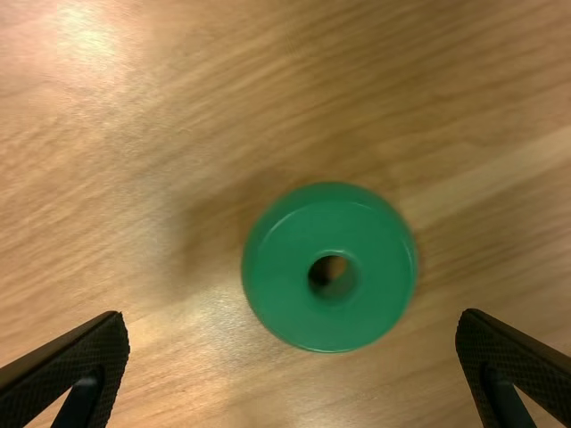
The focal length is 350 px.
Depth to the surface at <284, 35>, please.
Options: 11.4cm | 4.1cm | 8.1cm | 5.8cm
11.4cm
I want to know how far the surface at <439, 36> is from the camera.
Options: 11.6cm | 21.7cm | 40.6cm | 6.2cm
11.6cm
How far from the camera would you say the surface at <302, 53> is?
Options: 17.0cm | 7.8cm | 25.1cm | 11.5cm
11.5cm
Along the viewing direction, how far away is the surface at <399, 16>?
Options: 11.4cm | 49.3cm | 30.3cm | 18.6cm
11.4cm
